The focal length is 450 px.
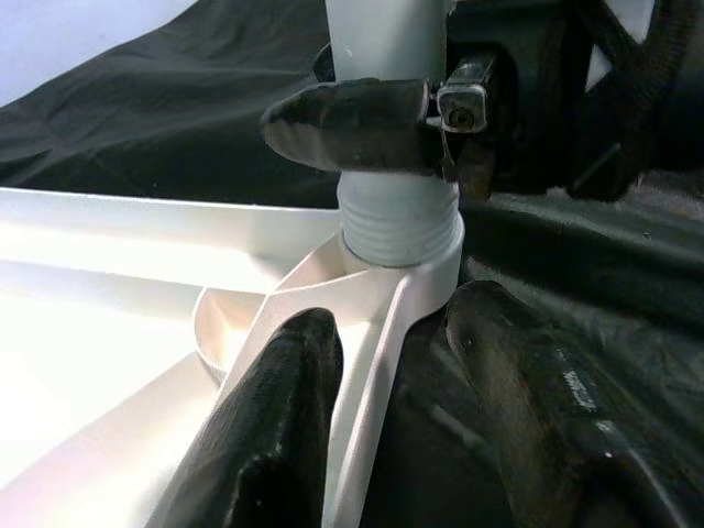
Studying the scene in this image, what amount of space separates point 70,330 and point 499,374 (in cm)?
21.6

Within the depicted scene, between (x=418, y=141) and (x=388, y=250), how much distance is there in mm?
64

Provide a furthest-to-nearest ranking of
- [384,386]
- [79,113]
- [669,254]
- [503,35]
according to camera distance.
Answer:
[79,113] > [669,254] > [384,386] > [503,35]

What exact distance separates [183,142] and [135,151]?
39 millimetres

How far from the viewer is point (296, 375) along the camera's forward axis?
0.230ft

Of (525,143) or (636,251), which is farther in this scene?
(636,251)

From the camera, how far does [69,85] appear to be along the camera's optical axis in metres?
0.443

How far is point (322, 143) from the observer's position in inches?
4.93

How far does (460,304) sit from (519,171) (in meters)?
0.045

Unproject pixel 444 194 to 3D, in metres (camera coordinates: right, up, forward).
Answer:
(0.032, 0.026, 0.164)

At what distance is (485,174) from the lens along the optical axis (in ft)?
0.376

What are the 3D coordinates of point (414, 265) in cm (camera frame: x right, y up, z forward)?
(2.2, -0.1, 17.3)

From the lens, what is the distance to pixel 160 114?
0.376m

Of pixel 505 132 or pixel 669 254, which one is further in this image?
pixel 669 254

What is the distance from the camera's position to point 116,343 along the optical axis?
0.207 m

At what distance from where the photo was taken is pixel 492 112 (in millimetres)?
107

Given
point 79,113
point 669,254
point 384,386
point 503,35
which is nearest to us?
point 503,35

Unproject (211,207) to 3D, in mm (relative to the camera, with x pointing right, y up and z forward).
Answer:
(-71, 28, 221)

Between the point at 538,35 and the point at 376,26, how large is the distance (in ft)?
0.136

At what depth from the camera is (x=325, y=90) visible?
0.123 meters

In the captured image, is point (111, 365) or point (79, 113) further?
point (79, 113)

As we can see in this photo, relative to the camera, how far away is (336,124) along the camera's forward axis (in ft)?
0.392
